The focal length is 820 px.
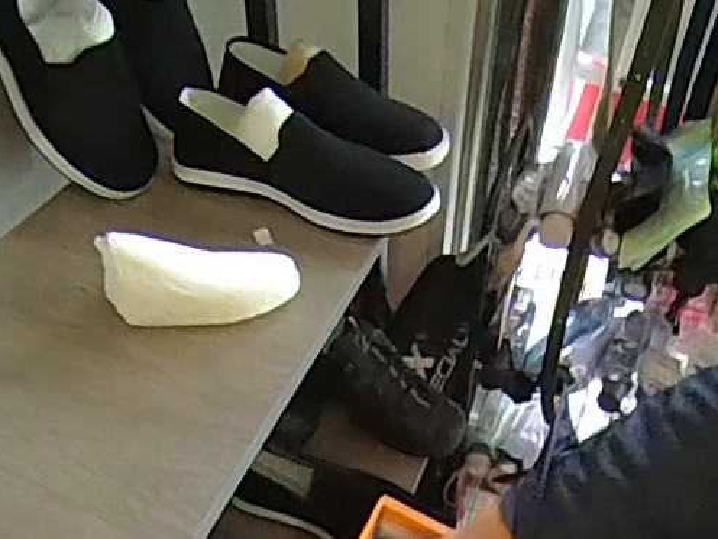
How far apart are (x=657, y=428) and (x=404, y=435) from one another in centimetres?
68.4

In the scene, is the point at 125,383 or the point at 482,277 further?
the point at 482,277

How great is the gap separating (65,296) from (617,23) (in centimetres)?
74.8

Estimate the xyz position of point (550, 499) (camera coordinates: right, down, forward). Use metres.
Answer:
(0.085, 0.102, 0.364)

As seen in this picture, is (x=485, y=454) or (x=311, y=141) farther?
(x=485, y=454)

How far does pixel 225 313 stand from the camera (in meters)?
0.615

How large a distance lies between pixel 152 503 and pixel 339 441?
52.1 centimetres

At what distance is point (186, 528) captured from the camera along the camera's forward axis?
1.601 feet

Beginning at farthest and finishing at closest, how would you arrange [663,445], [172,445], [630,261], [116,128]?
1. [630,261]
2. [116,128]
3. [172,445]
4. [663,445]

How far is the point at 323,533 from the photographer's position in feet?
3.059

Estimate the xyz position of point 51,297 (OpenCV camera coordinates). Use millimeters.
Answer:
(-237, 22, 647)

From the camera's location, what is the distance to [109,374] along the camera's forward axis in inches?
23.10

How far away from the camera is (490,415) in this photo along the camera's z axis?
1385mm

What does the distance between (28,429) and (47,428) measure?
0.011 metres

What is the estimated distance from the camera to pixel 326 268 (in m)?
0.691

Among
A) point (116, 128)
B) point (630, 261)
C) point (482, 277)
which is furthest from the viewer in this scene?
point (482, 277)

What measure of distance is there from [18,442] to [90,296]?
0.454ft

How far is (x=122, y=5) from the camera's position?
0.727m

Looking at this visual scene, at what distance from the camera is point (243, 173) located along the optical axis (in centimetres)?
73.8

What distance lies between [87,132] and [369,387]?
0.461 meters

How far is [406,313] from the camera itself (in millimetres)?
1151

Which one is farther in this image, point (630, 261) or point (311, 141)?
point (630, 261)

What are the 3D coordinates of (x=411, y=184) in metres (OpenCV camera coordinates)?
(0.046, -0.074, 0.718)
